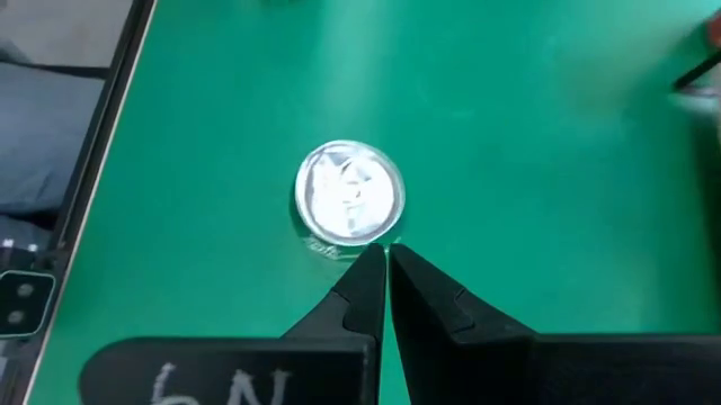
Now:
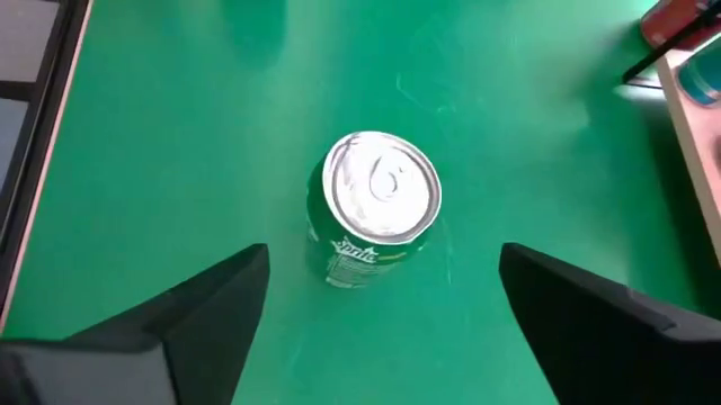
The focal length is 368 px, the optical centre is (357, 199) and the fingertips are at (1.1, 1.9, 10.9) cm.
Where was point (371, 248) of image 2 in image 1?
[333, 246]
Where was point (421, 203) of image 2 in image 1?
[385, 208]
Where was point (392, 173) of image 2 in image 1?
[357, 181]
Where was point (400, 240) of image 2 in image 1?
[359, 241]
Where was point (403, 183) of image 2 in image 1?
[367, 191]
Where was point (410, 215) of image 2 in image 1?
[372, 219]
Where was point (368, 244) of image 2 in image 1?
[330, 243]
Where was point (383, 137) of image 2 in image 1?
[354, 147]
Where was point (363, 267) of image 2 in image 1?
[326, 262]
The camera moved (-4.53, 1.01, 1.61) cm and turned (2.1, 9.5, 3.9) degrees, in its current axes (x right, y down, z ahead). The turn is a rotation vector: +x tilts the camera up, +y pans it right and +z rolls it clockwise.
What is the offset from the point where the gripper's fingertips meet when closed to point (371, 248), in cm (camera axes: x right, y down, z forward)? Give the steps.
Same point in image 1: (333, 246)
Lens distortion: small
Corrected for the turn = (333, 246) rotated by (-2.1, -9.5, -3.9) degrees = (274, 265)
Shift in x = 274 - 371 = -97 px
Pixels from centre = 274 - 357 = -83 px
Depth = (focal length × move right - pixels from centre × move ahead) / shift = (368 × (-4.53) - (-83) × 1.61) / (-97) = (-1667.04 - (-133.63)) / (-97) = -1533.41 / (-97) = 15.8 cm
Right of the camera = (x - centre x) × depth / focal length = (371 - 357) × 15.8 / 368 = 0.6 cm
Down from the camera = (y - centre y) × depth / focal length = (248 - 199) × 15.8 / 368 = 2.1 cm
From the fingertips = (right, down, depth) - fingertips = (0.6, 2.1, 15.8) - (1.1, 1.9, 10.9) = (-0.5, 0.2, 4.9) cm
Would the fingertips close on that exact spot? no
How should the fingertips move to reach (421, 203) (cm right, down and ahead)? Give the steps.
Same point in image 1: (385, 208)
Lens distortion: small
Corrected for the turn = (385, 208) rotated by (-2.1, -9.5, -3.9) degrees = (325, 222)
Shift in x = 325 - 421 = -96 px
Pixels from centre = 325 - 357 = -32 px
Depth = (focal length × move right - pixels from centre × move ahead) / shift = (368 × (-4.53) - (-32) × 1.61) / (-96) = (-1667.04 - (-51.52)) / (-96) = -1615.52 / (-96) = 16.8 cm
Right of the camera = (x - centre x) × depth / focal length = (421 - 357) × 16.8 / 368 = 2.9 cm
Down from the camera = (y - centre y) × depth / focal length = (203 - 199) × 16.8 / 368 = 0.2 cm
From the fingertips = (right, down, depth) - fingertips = (2.9, 0.2, 16.8) - (1.1, 1.9, 10.9) = (1.8, -1.7, 5.9) cm
Would the fingertips close on that exact spot? no
